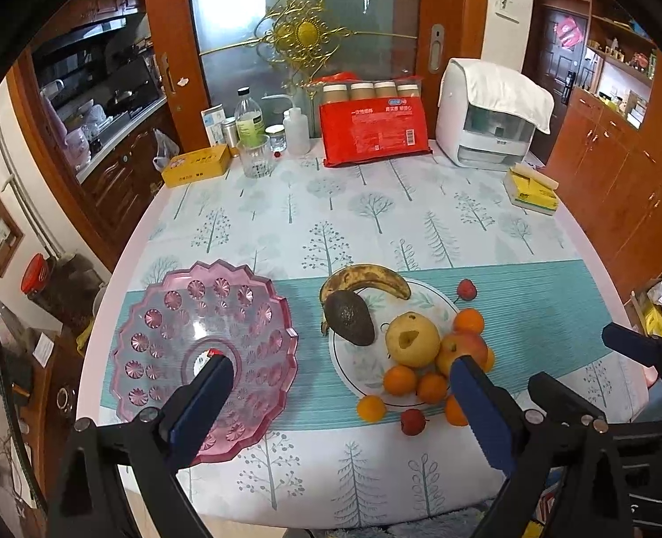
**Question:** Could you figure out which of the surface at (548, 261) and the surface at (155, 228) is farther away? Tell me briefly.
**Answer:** Probably the surface at (155, 228).

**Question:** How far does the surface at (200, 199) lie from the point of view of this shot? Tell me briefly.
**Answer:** About 593 millimeters from the camera.

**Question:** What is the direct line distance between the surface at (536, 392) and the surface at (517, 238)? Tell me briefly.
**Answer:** Close to 490 millimeters.

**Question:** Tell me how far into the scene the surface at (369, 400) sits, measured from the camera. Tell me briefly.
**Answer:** Looks like 290 millimeters.

